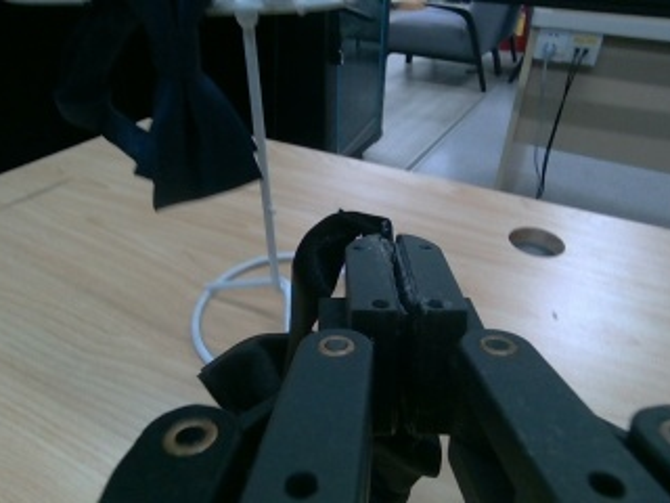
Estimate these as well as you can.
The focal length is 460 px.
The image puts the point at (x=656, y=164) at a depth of 50 inches.
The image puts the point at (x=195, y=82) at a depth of 7 inches.
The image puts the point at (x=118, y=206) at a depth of 18 inches.
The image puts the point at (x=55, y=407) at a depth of 10 inches.
